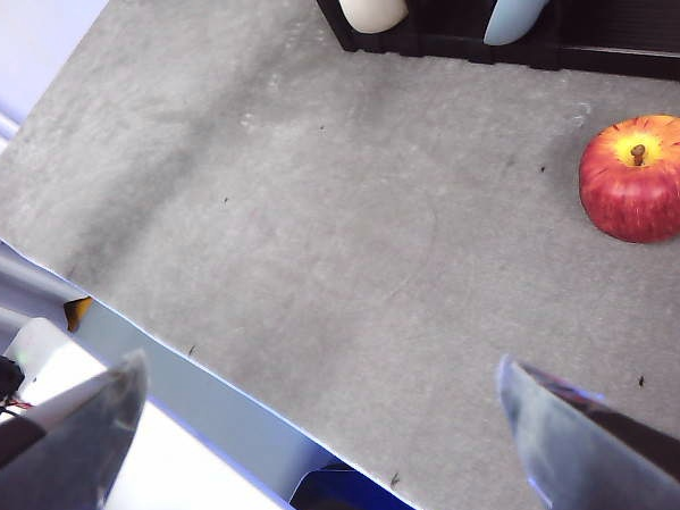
How close are the fingertips to the apple at [631, 161], distance-wise (centimeters)? Round it. Tell me briefly.
=> approx 26 centimeters
